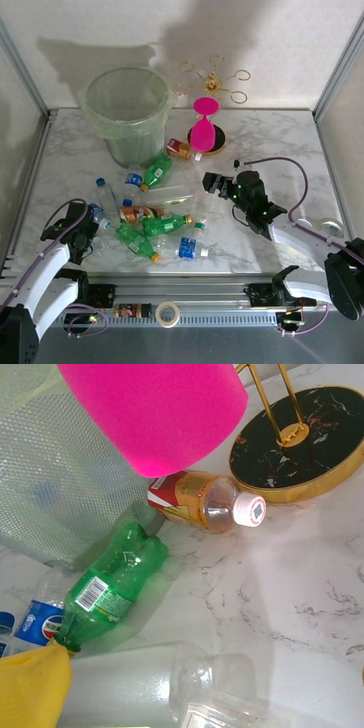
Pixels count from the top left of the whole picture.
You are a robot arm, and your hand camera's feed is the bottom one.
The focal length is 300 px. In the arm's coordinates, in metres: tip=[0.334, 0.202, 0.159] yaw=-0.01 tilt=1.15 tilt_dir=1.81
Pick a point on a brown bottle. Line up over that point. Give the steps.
Brown bottle: at (200, 500)
Spot straight below the gripper: (324, 722)
Gap right in the picture ~ -0.064 m
Gap up in the picture ~ 0.181 m
Picture right, in the arm's axes = (cos(yaw), sin(yaw)) = (cos(-0.01), sin(-0.01)) = (1.000, -0.010)
Picture up, in the arm's axes = (-sin(yaw), cos(yaw)) = (0.010, 1.000)
Move = gap right * picture right + gap up * picture up = -0.064 * (1.000, -0.010) + 0.181 * (0.010, 1.000) = (-0.062, 0.182) m
New position = tip + move = (0.334, 0.202) + (-0.062, 0.182) = (0.272, 0.384) m
Length of the move = sqrt((-0.062)**2 + 0.182**2) = 0.192 m
Lined up before moving (within 0.02 m)? 0.192 >= 0.02, so no
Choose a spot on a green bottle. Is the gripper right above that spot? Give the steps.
Green bottle: at (109, 584)
Spot straight below the gripper: (324, 722)
Gap right in the picture ~ -0.169 m
Gap up in the picture ~ 0.122 m
Picture right, in the arm's axes = (cos(yaw), sin(yaw)) = (cos(-0.01), sin(-0.01)) = (1.000, -0.010)
Picture up, in the arm's axes = (-sin(yaw), cos(yaw)) = (0.010, 1.000)
Move = gap right * picture right + gap up * picture up = -0.169 * (1.000, -0.010) + 0.122 * (0.010, 1.000) = (-0.168, 0.124) m
New position = tip + move = (0.334, 0.202) + (-0.168, 0.124) = (0.166, 0.326) m
Length of the move = sqrt((-0.168)**2 + 0.124**2) = 0.209 m
Lined up (within 0.02 m)? 0.209 >= 0.02, so no
